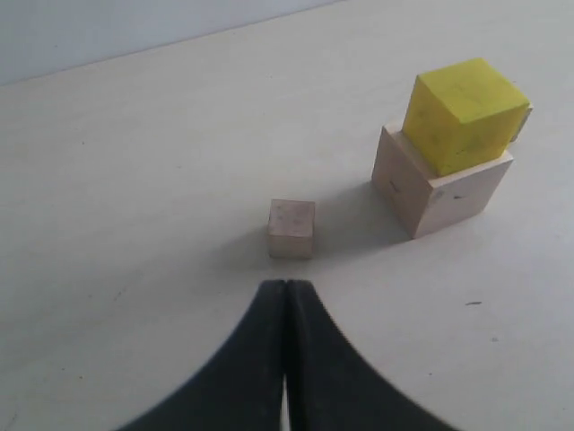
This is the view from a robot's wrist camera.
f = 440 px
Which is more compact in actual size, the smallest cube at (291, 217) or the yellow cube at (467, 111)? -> the smallest cube
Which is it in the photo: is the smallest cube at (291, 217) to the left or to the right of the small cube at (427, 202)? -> left
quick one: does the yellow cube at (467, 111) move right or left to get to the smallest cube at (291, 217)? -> left
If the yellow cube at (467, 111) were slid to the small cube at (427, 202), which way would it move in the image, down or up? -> down
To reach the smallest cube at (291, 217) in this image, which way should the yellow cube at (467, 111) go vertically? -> down
